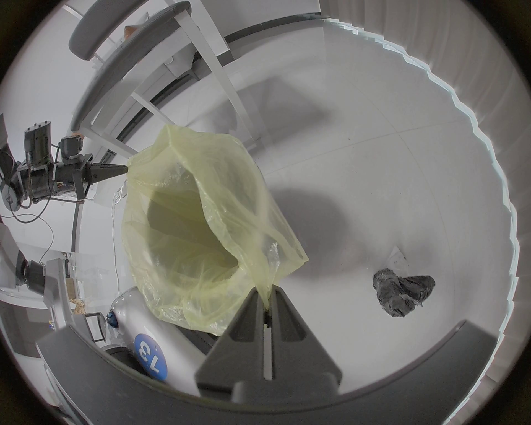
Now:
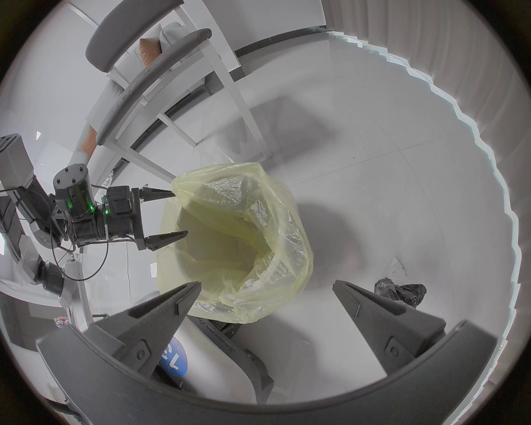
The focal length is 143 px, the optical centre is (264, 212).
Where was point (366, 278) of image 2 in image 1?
[364, 268]
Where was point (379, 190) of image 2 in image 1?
[376, 174]
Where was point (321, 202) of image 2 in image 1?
[314, 187]
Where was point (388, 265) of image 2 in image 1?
[388, 255]
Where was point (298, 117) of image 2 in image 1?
[289, 98]
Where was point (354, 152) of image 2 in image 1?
[348, 133]
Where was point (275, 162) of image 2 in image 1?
[263, 144]
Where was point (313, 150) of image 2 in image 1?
[304, 131]
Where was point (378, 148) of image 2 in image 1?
[374, 130]
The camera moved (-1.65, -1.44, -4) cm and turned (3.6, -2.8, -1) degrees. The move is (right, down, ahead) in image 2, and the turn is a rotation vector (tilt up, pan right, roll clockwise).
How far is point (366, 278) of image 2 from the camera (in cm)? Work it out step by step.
Match in image 1: (364, 268)
Lens distortion: too large to triangulate
Depth by eye ≈ 31.6 cm
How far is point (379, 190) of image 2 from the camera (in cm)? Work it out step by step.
Match in image 1: (376, 174)
Lens distortion: too large to triangulate
Depth by eye ≈ 35.8 cm
